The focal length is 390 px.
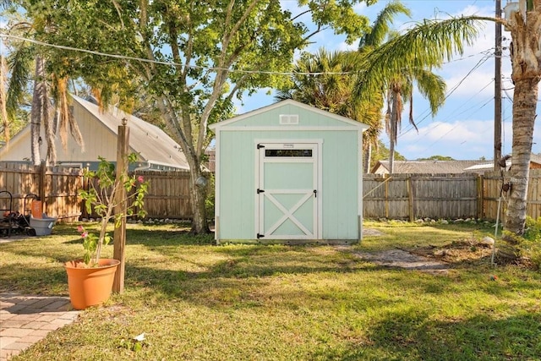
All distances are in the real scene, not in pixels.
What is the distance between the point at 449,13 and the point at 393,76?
4.55 ft

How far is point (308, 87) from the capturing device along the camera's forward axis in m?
13.9

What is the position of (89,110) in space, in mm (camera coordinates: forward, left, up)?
(16562, 7635, 2954)

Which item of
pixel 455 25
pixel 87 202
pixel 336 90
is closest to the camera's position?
pixel 87 202

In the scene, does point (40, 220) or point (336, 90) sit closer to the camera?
point (40, 220)

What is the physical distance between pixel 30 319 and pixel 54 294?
83 centimetres

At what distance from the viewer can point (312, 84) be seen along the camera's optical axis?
13953 millimetres

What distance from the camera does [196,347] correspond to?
3053 mm

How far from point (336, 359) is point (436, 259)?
4351 millimetres

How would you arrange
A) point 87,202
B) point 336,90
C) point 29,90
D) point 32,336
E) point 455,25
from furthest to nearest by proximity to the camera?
point 29,90, point 336,90, point 455,25, point 87,202, point 32,336

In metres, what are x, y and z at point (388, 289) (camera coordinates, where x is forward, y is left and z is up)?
(4.68, -1.40, -1.30)

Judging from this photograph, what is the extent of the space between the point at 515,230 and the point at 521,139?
4.50 ft

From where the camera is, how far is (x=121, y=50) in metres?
8.94

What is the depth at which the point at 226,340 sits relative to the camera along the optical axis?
3.18m

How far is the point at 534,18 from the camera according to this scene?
5.75 metres

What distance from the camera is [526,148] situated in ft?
19.4

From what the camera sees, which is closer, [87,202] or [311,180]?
[87,202]

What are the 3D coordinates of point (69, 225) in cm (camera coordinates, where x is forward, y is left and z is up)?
(1187, 606, -135)

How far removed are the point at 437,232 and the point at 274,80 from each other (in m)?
5.93

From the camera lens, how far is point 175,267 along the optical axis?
5879 millimetres

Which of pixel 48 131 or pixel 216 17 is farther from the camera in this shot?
pixel 48 131

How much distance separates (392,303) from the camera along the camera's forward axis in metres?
4.12

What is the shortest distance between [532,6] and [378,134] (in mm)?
9462
